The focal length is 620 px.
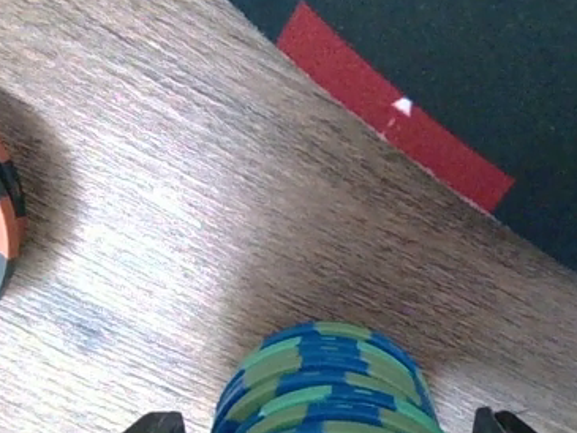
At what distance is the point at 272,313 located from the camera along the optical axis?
112 mm

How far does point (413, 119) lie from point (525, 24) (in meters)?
0.022

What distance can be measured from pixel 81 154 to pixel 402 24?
2.31 inches

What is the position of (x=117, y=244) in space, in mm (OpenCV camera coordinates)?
(-31, 5, 113)

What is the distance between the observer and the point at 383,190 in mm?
104

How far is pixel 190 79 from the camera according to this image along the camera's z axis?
0.339ft

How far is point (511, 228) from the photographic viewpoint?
100mm

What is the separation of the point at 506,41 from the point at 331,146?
0.104 feet

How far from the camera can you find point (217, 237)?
0.361 feet

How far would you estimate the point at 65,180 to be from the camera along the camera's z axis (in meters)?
0.111

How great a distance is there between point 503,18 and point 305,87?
32mm

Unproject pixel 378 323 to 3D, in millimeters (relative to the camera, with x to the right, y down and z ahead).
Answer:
(16, 19, 110)

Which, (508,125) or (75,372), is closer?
(508,125)

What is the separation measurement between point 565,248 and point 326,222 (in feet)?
0.131

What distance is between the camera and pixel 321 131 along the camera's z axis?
103 millimetres

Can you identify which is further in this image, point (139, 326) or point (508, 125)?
point (139, 326)

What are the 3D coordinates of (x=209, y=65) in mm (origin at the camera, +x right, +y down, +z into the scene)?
(-13, -25, 102)

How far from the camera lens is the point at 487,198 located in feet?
0.326

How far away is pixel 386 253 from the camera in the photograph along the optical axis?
107mm
